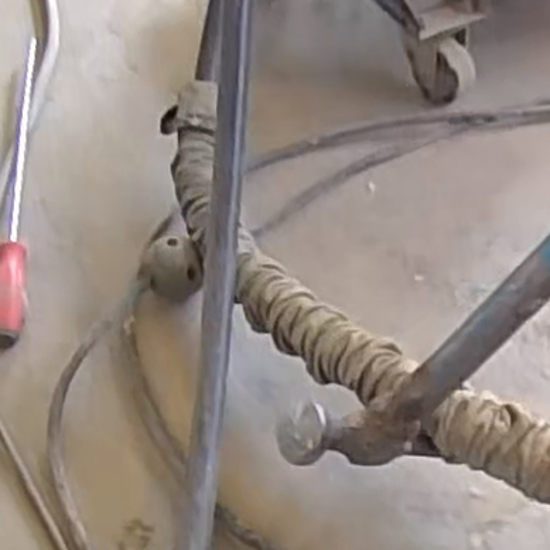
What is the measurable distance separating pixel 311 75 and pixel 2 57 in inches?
12.08

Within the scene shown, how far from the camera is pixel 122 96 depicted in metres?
0.914

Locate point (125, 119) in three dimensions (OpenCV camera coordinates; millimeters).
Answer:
(-134, -138, 893)

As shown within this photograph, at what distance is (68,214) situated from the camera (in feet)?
2.624

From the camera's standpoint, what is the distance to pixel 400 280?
74.1 cm

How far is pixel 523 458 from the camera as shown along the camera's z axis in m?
0.529

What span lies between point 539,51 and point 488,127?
0.107 meters

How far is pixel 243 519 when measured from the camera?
0.584 metres

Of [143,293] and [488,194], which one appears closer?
[143,293]

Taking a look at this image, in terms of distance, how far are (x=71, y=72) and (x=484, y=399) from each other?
1.993 feet

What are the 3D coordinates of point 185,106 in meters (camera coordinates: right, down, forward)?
(-0.069, -0.129, 0.778)

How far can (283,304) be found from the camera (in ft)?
2.043

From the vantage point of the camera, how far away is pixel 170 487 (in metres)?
0.605

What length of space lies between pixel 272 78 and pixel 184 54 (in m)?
0.082

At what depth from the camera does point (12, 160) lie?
2.748ft

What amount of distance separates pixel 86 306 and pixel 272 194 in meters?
0.180

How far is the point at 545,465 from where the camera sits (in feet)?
1.729

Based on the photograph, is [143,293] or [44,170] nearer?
[143,293]

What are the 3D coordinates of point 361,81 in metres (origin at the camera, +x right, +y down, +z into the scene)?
(0.078, -0.176, 0.943)

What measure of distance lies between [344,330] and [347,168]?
0.262 metres
